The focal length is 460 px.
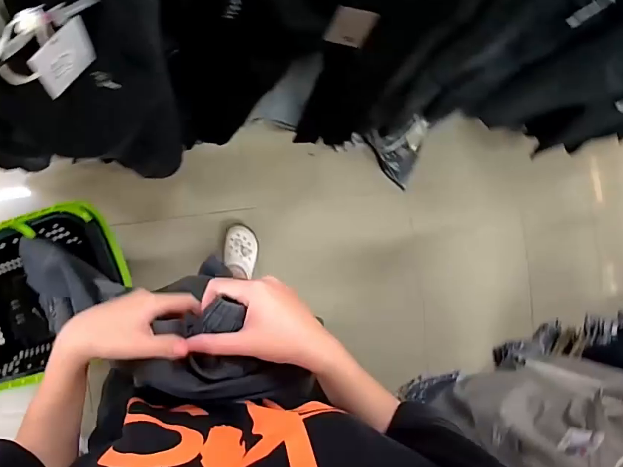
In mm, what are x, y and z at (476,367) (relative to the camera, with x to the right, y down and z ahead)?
(650, 489, 1595)

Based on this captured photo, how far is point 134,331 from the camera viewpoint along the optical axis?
0.351 meters

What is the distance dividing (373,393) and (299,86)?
41.63 inches

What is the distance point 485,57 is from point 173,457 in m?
1.137

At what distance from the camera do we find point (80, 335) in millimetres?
343

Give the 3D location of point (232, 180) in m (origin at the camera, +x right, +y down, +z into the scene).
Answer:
(-0.258, -0.175, 1.472)

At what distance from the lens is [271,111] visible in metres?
1.420

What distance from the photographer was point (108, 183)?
1.394 metres

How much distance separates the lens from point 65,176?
132.2 cm

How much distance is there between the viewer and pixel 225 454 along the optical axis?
0.300m

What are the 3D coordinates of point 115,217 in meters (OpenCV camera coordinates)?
(-0.664, -0.056, 1.449)

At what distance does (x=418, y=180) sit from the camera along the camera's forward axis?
1646 millimetres

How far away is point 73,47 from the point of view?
48.1cm

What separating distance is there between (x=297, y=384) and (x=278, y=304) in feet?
0.333

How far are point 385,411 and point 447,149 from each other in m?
1.408

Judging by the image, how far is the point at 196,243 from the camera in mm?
1514

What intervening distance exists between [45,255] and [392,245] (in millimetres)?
1095

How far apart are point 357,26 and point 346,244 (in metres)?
0.914
